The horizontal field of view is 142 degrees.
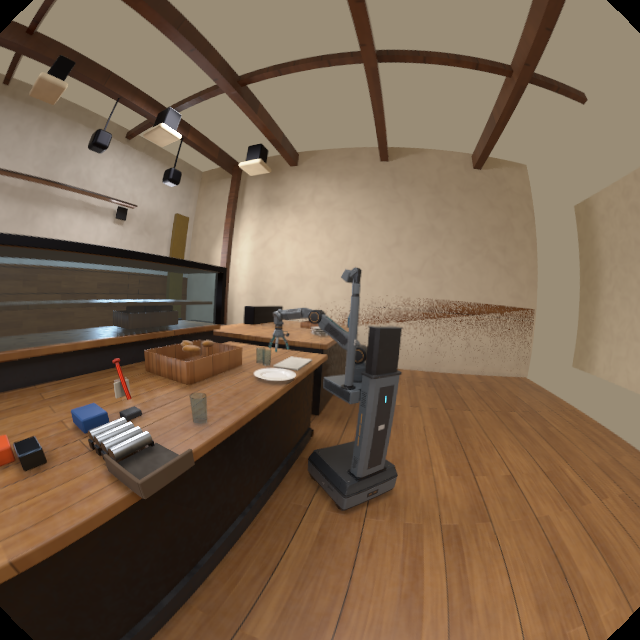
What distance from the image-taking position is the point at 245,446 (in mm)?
1249

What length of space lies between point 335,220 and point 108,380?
5.50 meters

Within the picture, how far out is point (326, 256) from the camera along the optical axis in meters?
5.79

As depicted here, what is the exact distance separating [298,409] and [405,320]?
396.0 centimetres

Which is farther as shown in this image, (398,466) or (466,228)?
(466,228)

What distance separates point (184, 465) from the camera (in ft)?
1.98

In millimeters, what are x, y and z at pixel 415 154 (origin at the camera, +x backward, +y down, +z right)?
(-5040, -3970, 2291)

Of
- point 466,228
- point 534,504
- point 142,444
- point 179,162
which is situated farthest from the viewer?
point 179,162

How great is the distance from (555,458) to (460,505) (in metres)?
1.42

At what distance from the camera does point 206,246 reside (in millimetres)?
6708

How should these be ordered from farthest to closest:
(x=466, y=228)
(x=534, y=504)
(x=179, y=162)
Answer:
(x=179, y=162) → (x=466, y=228) → (x=534, y=504)

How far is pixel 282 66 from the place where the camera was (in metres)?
2.65

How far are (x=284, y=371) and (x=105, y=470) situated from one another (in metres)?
1.33

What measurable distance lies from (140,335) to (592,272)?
9.94 metres

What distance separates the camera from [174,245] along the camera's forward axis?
6.09 meters

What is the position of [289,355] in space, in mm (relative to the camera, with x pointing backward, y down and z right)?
(-2348, 325, -280)

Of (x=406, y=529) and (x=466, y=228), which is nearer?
(x=406, y=529)

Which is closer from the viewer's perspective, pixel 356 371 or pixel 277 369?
pixel 356 371

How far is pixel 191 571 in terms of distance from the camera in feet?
2.24

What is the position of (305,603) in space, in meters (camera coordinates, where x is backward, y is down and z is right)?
(-0.684, 1.330, -0.068)

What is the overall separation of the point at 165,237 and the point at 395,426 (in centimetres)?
685.4

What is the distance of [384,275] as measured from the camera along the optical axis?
546.4cm

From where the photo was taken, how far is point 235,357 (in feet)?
5.84
